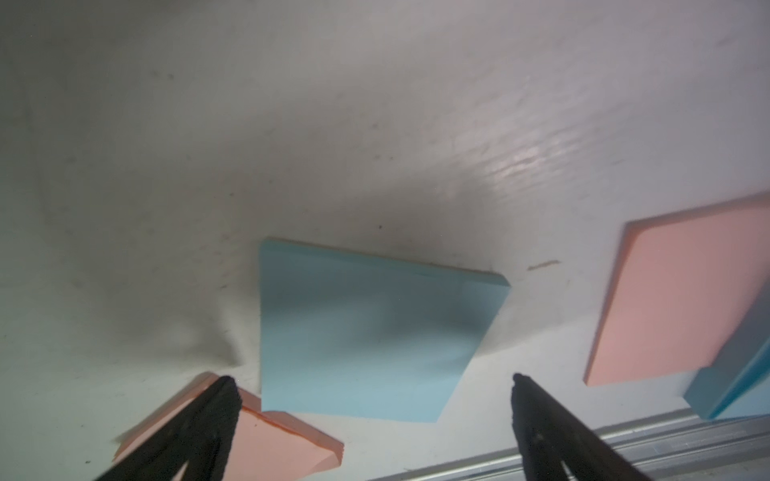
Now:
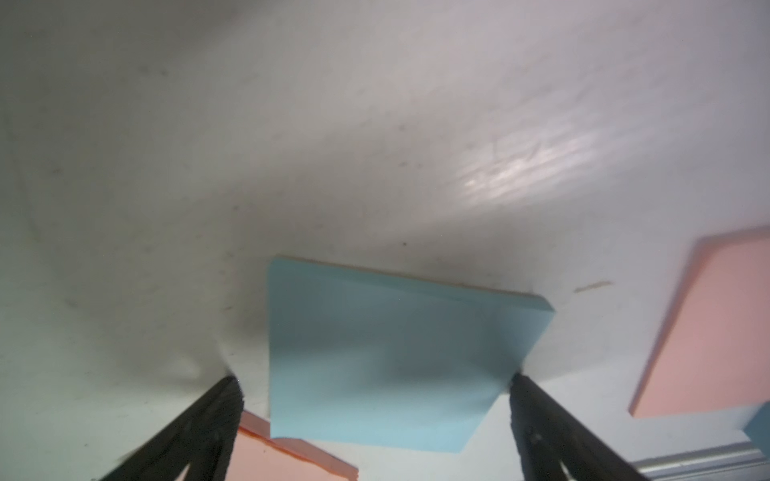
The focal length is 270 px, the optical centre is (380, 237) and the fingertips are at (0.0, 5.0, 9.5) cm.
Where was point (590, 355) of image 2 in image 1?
[545, 327]
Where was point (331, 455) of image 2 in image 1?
[318, 429]
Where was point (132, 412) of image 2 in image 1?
[129, 391]
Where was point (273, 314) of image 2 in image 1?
[265, 291]
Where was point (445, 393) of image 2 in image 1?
[420, 363]
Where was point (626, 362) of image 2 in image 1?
[575, 334]
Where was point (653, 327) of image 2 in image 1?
[597, 302]
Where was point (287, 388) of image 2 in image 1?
[277, 362]
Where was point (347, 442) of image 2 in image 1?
[332, 414]
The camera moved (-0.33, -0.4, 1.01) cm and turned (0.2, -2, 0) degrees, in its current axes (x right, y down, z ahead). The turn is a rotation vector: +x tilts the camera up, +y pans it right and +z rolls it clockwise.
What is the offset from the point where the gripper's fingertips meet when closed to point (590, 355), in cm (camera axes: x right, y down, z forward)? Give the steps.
Same point in image 1: (545, 327)
Lens distortion: small
With the camera's turn undone = (545, 327) rotated by (-0.2, 2, 0) degrees = (558, 330)
Disparity in x = 558 - 590 = -32 px
Pixels from centre = 558 - 380 = 178 px
Depth = (focal length * move right - pixels from centre * move ahead) / disparity = (270 * (-0.33) - 178 * 1.01) / (-32) = (-89.1 - 179.78) / (-32) = -268.88 / (-32) = 8.4 cm
Right of the camera ~ 6.5 cm
Down from the camera ~ 3.4 cm
Offset = (right, down, depth) - fingertips = (6.5, 3.4, 8.4) - (0.0, 5.0, 9.5) = (6.5, -1.6, -1.1) cm
Between the fingers? no
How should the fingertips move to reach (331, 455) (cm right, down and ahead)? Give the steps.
Same point in image 1: (318, 429)
Lens distortion: small
With the camera's turn undone = (318, 429) rotated by (-0.2, 2, 0) degrees = (328, 429)
Disparity in y = 429 - 455 = -26 px
Pixels from centre = 429 - 237 = 192 px
Depth = (focal length * move down - pixels from centre * move ahead) / disparity = (270 * (-0.4) - 192 * 1.01) / (-26) = (-108 - 193.92) / (-26) = -301.92 / (-26) = 11.6 cm
Right of the camera ~ -2.1 cm
Down from the camera ~ 8.8 cm
Offset = (right, down, depth) - fingertips = (-2.1, 8.8, 11.6) - (0.0, 5.0, 9.5) = (-2.1, 3.8, 2.1) cm
Between the fingers? no
